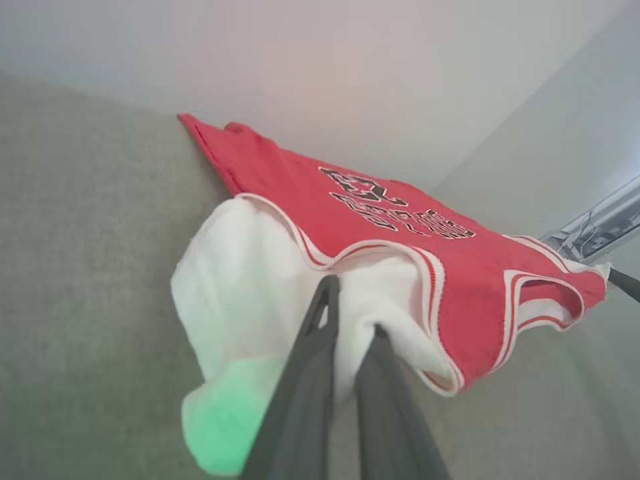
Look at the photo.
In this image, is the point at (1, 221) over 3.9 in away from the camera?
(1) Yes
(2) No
(1)
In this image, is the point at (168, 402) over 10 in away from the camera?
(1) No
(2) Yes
(1)
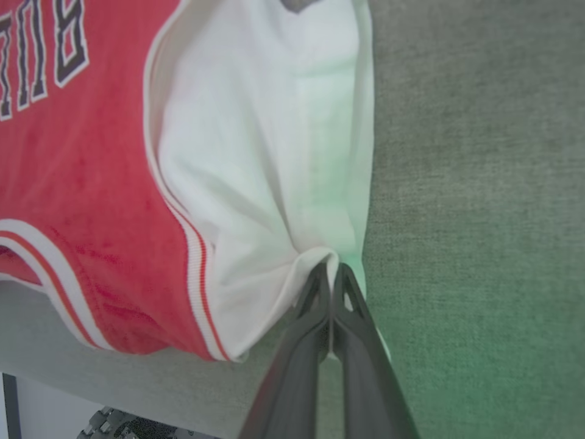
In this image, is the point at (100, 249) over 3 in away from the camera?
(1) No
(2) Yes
(2)
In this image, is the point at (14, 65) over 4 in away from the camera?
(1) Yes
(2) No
(1)
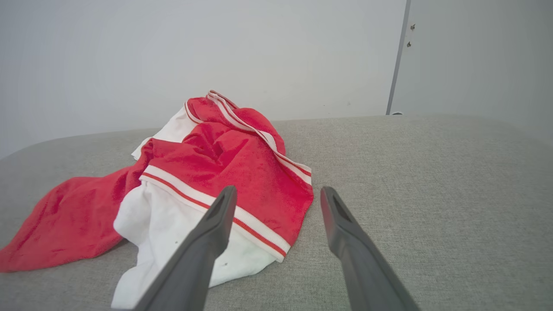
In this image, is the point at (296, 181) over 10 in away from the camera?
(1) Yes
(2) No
(2)
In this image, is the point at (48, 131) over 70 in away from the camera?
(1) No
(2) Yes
(1)
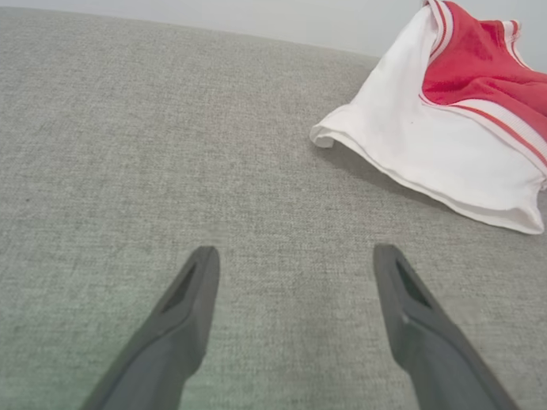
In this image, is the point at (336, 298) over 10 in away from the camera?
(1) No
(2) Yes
(1)
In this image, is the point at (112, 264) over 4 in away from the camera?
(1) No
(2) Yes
(2)
